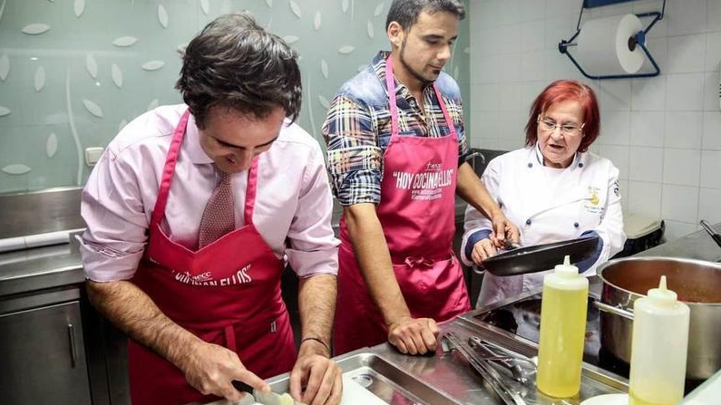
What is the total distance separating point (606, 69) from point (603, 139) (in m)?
0.41

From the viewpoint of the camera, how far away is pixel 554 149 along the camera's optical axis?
1.92 m

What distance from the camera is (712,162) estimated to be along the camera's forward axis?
8.14 feet

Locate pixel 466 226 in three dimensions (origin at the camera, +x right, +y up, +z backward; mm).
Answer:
(362, -84, -1902)

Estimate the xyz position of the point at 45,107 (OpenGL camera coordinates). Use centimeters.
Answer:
(-127, 39, -230)

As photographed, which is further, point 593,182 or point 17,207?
point 17,207

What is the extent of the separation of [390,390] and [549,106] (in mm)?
1290

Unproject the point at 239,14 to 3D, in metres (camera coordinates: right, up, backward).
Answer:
(-0.23, 0.36, -1.08)

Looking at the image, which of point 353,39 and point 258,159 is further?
point 353,39

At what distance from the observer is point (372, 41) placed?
3160 mm

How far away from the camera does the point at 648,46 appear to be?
2.63m

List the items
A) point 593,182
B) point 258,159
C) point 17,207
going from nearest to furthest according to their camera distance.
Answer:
point 258,159 < point 593,182 < point 17,207

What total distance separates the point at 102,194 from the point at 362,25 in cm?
225

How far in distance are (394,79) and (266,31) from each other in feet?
2.09

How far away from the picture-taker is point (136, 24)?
8.03 feet

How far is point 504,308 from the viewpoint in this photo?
1307mm

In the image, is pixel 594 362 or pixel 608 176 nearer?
pixel 594 362

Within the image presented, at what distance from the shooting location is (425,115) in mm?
1680

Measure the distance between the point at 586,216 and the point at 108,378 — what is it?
1842mm

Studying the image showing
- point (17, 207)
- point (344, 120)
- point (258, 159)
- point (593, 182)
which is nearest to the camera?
point (258, 159)

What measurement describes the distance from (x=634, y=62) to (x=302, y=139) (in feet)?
6.36

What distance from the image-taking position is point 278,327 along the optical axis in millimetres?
1438

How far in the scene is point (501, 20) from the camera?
336 cm
